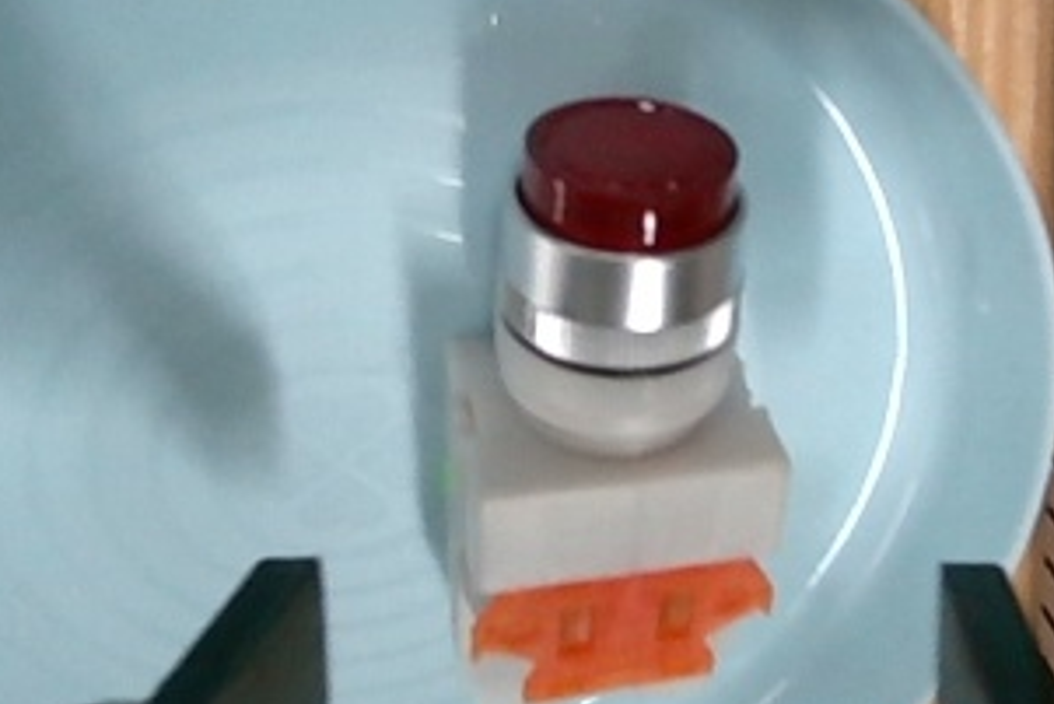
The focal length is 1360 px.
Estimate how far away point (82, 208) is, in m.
0.14
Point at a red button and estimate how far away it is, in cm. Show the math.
Location: (628, 173)
Endpoints: (523, 175), (733, 175)
Size in the image = 733 − 523 = 210 px
Real size ≈ 2.2 cm
Depth = focal length × real size ÷ size in the image = 1360 × 2.2 ÷ 210 = 14.2 cm
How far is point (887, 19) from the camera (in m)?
0.14
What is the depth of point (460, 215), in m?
0.15
